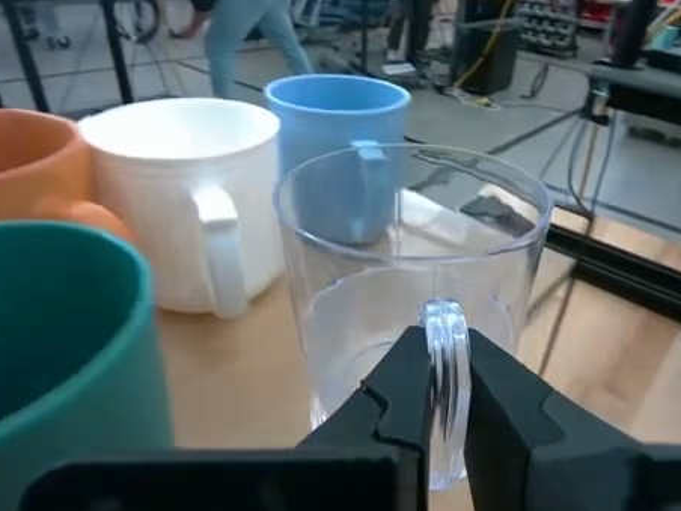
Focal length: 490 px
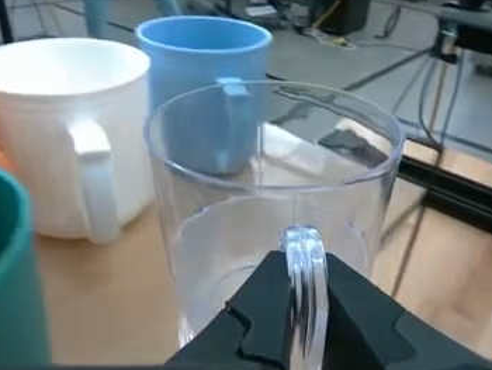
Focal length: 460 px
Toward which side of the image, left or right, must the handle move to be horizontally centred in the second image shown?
right
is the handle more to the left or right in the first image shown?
left
